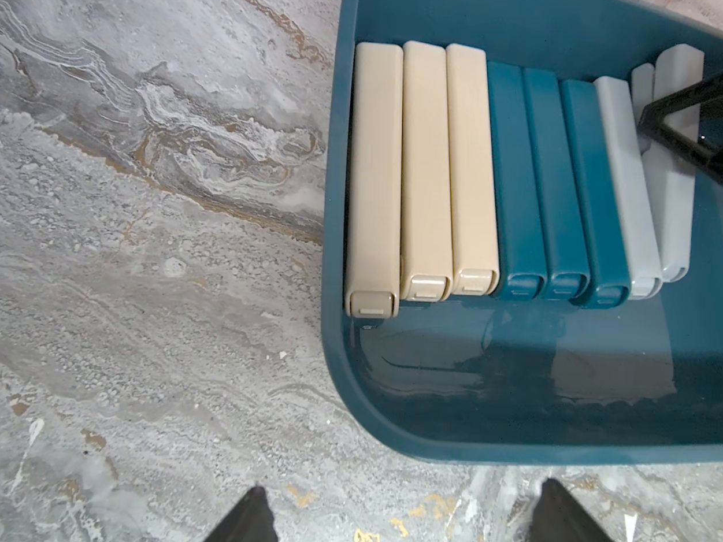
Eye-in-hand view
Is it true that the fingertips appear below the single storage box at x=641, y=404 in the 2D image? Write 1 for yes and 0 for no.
1.
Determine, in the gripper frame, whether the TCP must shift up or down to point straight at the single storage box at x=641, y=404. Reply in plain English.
To aim directly at the single storage box at x=641, y=404, the end effector must shift, in its own frame, down.
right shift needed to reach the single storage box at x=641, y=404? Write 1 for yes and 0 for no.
1
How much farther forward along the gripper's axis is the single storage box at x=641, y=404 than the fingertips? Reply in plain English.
Depth-wise, along the approach, the single storage box at x=641, y=404 lies in front of the fingers by 0.131 m.
